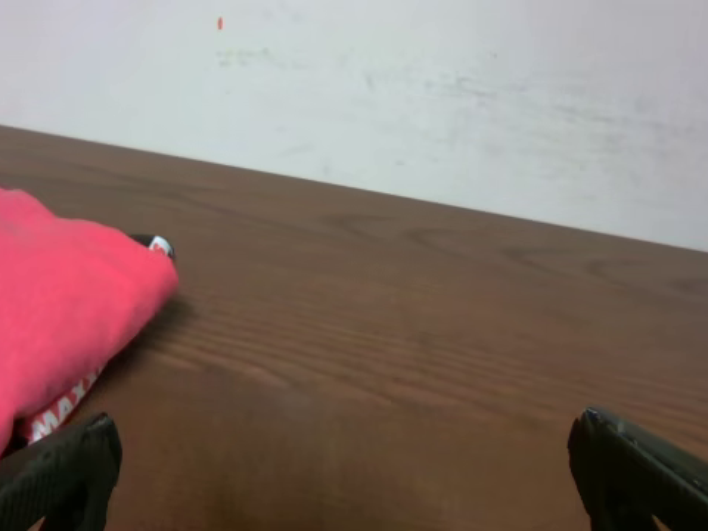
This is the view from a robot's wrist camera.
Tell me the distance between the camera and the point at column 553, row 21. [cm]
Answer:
49.6 centimeters
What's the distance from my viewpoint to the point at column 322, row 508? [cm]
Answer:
25.6 centimeters
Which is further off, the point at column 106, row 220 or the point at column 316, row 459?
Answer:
the point at column 106, row 220
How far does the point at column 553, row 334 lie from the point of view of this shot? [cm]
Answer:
42.3 centimeters
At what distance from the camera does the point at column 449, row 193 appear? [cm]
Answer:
60.3 centimeters
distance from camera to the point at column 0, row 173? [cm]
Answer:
50.7 centimeters
